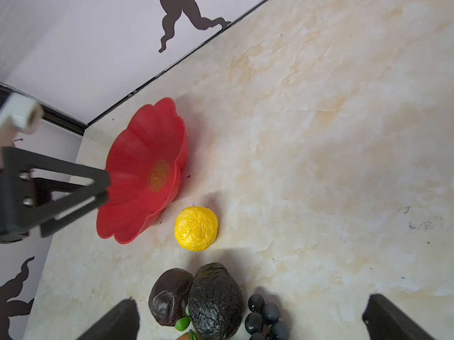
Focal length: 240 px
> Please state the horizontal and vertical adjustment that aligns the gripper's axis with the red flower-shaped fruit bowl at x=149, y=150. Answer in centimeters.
Go 19.9 centimeters left and 7.2 centimeters down.
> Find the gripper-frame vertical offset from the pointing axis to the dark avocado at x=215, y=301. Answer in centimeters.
It's 12.7 centimeters down.
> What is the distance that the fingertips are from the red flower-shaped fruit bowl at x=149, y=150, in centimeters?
Something like 41.7 centimeters.
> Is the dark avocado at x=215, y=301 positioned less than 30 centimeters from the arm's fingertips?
yes
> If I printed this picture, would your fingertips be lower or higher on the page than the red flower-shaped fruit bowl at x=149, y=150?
The fingertips are lower in the picture.
